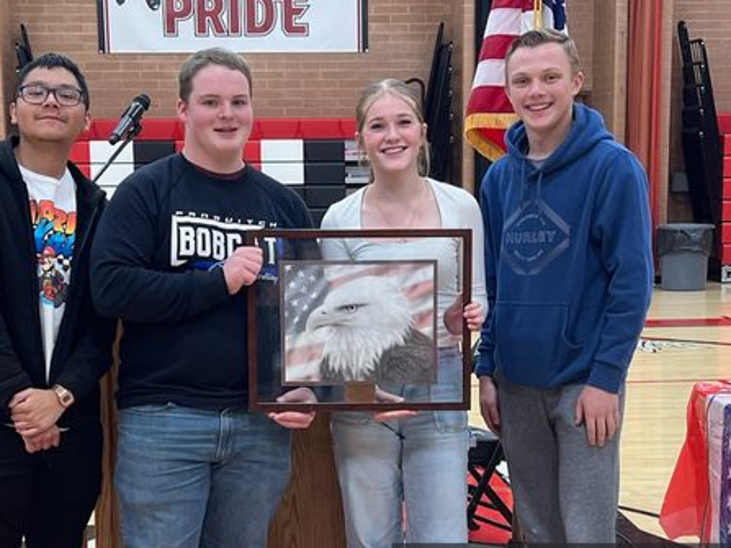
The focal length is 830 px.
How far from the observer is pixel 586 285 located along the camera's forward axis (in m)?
1.99

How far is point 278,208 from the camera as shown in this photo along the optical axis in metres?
1.97

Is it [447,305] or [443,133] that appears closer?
[447,305]

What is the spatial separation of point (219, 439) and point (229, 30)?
28.2 feet

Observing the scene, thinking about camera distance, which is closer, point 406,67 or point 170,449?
point 170,449

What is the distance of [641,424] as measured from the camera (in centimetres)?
465

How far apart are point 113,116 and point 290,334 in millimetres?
8658

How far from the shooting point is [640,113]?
9.86 metres

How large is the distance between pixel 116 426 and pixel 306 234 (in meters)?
0.89

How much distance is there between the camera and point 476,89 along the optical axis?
3374 mm

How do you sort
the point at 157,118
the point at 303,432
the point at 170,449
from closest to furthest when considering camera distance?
the point at 170,449
the point at 303,432
the point at 157,118

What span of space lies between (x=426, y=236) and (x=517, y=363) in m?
0.43

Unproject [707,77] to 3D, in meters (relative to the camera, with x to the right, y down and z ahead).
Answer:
(4.01, -2.30, 9.83)

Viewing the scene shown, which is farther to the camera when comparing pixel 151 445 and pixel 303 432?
pixel 303 432

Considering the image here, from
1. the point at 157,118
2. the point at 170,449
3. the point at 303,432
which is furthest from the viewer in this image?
the point at 157,118

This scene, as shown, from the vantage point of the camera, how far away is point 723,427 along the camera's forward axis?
2536 mm

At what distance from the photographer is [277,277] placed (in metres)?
1.85

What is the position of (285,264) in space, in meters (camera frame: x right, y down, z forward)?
(-0.18, -0.02, 1.85)

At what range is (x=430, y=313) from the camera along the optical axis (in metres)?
1.90

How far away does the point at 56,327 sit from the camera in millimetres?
1932

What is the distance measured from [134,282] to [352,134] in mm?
8057

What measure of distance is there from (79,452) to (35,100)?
0.83 meters

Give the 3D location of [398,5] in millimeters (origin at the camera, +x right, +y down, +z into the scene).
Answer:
(394, -3233, 10018)
